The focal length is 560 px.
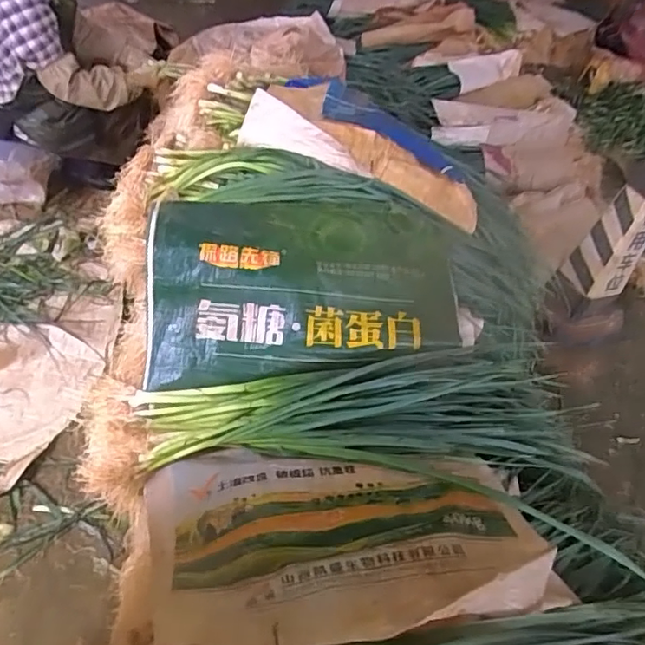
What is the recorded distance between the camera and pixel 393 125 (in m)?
1.296

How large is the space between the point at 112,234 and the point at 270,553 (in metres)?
0.697

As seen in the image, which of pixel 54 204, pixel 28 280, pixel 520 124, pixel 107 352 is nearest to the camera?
pixel 107 352

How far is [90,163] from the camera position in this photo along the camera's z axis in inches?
82.54

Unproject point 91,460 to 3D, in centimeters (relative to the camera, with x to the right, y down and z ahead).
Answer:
(-34.8, 20.8, 84.7)

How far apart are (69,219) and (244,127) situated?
113.1 centimetres

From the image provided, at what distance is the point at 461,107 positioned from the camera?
272.7cm

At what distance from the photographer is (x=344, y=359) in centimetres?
98.5

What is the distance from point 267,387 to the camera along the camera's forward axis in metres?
0.963

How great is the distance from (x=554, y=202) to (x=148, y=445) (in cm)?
193.7

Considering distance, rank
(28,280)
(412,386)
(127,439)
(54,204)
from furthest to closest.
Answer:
(54,204), (28,280), (412,386), (127,439)

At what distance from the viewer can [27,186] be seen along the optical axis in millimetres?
1891

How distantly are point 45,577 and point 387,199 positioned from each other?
109.2cm

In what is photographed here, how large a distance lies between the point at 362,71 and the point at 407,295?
1.635 metres

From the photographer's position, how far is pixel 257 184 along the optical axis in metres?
1.111

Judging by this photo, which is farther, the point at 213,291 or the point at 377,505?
the point at 213,291

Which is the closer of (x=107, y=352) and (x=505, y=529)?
(x=505, y=529)

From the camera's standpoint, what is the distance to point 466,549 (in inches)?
27.74

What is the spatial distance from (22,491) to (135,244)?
68.6 centimetres

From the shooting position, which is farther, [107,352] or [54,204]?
[54,204]

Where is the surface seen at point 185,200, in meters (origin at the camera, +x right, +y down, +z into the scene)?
(-0.262, -0.234, 1.078)

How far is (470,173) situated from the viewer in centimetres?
134.6

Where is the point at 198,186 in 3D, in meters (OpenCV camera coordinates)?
(-0.242, -0.264, 1.092)
